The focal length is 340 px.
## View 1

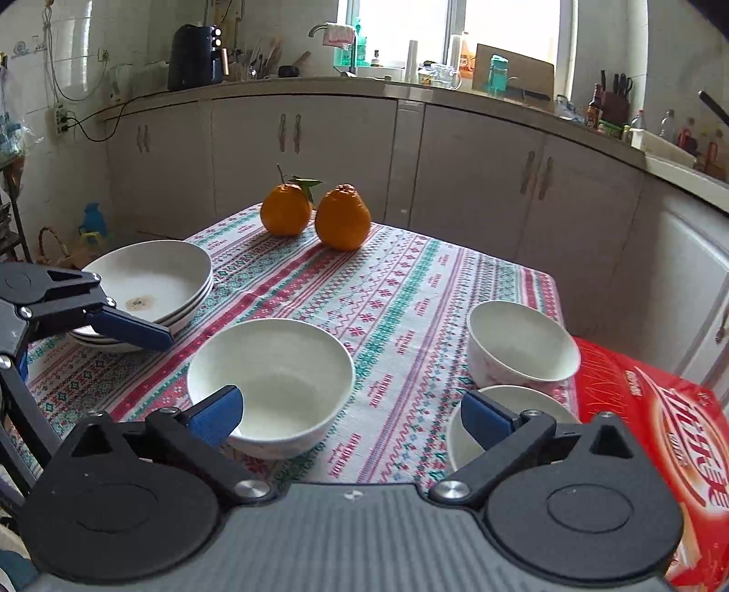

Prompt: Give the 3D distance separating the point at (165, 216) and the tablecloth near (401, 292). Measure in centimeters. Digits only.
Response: 154

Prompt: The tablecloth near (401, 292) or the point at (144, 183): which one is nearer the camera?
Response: tablecloth near (401, 292)

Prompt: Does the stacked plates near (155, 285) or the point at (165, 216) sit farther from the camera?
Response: point at (165, 216)

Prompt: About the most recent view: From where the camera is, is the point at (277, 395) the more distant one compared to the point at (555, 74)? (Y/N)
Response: N

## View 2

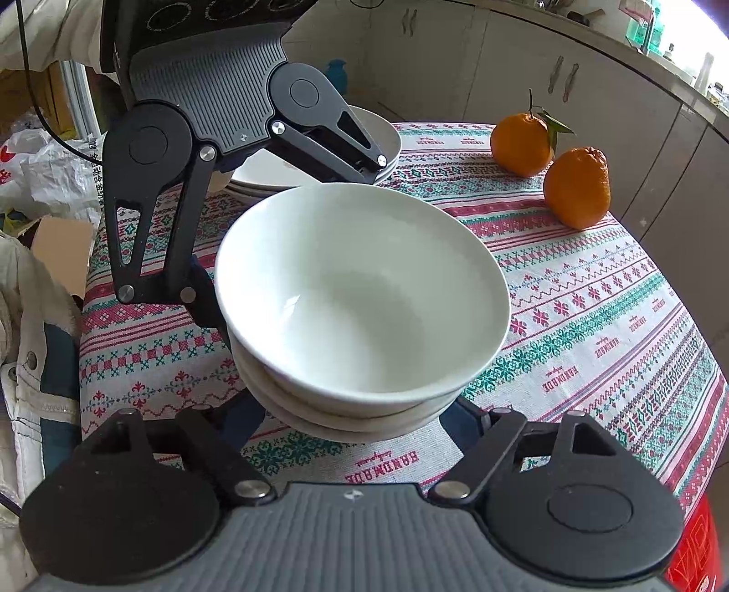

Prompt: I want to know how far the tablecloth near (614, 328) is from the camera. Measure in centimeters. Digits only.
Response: 24

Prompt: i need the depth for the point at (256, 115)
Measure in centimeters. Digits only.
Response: 14

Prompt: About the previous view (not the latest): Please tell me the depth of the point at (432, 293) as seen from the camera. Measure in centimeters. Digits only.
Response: 42

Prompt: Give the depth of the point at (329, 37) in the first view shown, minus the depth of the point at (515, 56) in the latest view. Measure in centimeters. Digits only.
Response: 27

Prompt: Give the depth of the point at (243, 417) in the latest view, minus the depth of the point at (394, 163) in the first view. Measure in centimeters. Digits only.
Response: -92

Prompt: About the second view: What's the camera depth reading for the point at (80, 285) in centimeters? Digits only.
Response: 58

